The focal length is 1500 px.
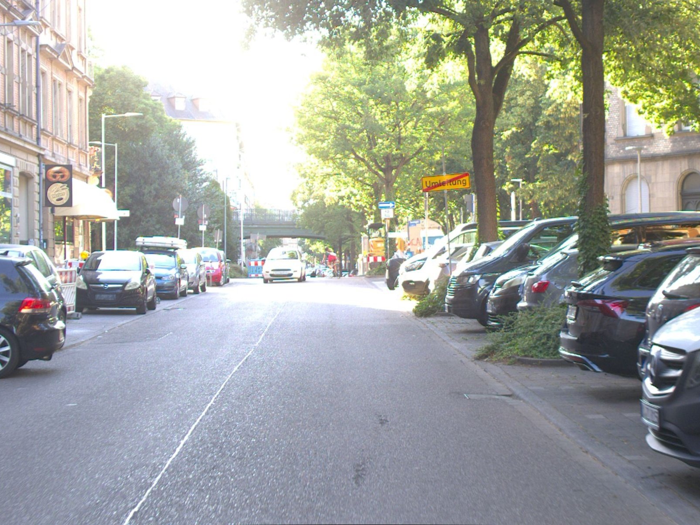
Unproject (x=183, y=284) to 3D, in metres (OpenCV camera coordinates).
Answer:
(-4.94, 0.64, 44.42)

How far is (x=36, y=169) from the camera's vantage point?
46814mm

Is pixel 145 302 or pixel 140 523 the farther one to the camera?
pixel 145 302

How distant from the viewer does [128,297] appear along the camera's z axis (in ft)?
112

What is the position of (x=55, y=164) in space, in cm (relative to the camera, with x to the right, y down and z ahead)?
(-977, -323, 4971)

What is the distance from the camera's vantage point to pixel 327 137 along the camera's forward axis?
71689 mm

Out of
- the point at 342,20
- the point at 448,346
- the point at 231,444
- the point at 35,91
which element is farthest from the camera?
the point at 35,91

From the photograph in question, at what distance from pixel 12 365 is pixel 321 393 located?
167 inches

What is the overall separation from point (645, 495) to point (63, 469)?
390 cm

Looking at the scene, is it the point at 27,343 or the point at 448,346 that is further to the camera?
the point at 448,346

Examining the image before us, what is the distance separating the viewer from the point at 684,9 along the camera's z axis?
27.9m

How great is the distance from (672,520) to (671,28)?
2023 cm

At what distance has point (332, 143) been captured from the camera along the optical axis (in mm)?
71837

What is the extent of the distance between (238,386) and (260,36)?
18366mm

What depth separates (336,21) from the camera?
3287 cm

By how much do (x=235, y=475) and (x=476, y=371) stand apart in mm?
8492

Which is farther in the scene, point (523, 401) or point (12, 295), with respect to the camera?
point (12, 295)

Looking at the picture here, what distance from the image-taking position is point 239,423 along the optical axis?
12563 millimetres

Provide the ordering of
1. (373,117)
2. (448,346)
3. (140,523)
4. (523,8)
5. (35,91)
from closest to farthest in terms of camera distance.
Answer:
(140,523) < (448,346) < (523,8) < (35,91) < (373,117)

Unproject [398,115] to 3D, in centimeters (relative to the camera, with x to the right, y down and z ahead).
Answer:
(249, -752, 7737)

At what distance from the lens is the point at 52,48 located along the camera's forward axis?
1950 inches

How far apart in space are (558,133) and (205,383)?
6187 centimetres

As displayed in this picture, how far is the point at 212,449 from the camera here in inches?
436
